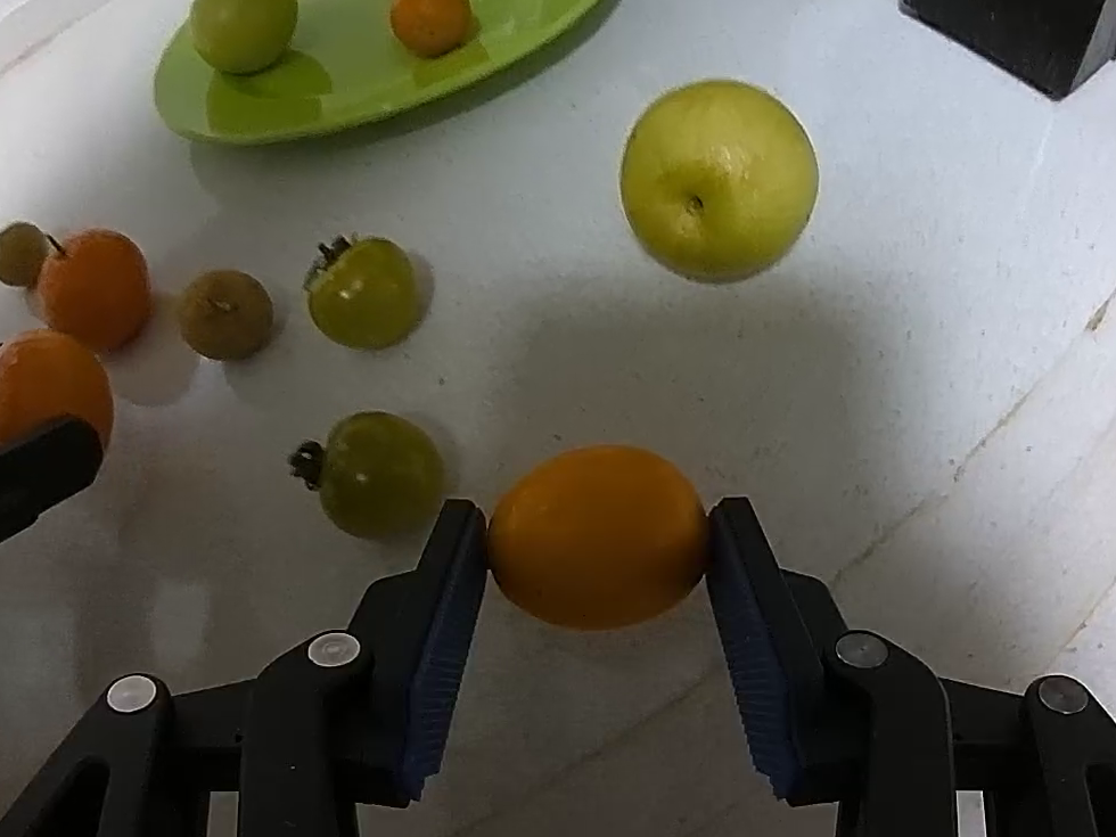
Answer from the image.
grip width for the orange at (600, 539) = 0.036 metres
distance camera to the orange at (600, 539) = 0.106 metres
